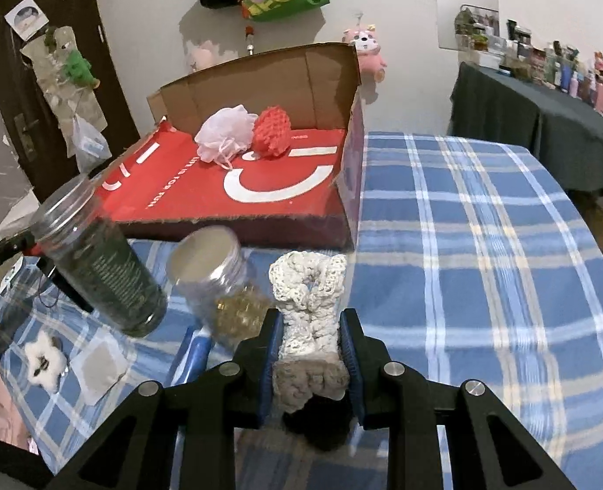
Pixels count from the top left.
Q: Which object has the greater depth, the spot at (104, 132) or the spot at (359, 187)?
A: The spot at (104, 132).
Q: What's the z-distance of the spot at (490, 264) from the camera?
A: Approx. 0.176 m.
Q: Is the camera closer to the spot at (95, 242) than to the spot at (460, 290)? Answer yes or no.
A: Yes.
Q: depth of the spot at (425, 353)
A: Approx. 0.140 m.
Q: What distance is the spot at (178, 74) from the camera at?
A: Approx. 1.141 m.
